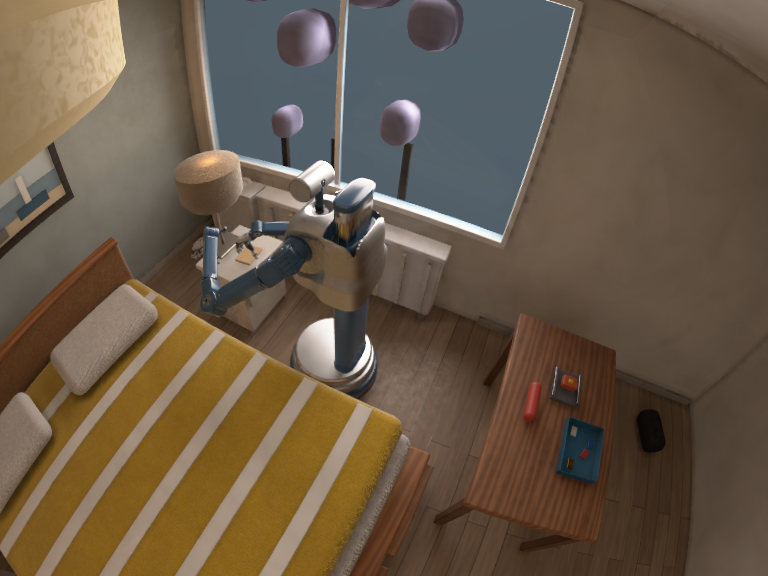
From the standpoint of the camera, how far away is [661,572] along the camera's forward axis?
1541 millimetres

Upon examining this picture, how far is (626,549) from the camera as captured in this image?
1718mm

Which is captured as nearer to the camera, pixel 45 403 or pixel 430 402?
pixel 45 403

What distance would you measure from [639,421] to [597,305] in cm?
109.0

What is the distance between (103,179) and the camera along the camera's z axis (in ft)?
7.13

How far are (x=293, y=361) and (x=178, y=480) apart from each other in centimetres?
117.3

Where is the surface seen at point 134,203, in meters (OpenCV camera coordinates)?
(-2.118, -0.717, 2.565)

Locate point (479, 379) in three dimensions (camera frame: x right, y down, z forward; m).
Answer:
(0.724, 0.694, 2.664)

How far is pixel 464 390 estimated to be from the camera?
8.499ft

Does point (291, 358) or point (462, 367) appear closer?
point (291, 358)

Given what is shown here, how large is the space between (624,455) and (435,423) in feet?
5.18

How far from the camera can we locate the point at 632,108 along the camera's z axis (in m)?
1.49

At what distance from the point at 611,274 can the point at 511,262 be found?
734 mm

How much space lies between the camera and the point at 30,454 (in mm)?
1101

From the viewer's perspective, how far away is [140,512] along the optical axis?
3.814 feet

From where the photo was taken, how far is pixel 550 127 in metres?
1.79

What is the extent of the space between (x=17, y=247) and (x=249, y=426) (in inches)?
82.78

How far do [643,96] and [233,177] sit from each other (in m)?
2.40

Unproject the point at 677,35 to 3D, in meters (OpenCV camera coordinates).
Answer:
(1.466, -1.261, 1.100)

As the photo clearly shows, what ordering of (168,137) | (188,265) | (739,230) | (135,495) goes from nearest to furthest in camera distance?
(135,495) → (739,230) → (168,137) → (188,265)

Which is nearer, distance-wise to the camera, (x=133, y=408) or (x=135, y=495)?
(x=135, y=495)

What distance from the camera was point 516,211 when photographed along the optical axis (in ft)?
7.17

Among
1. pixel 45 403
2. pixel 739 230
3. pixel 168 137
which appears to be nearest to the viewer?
pixel 45 403
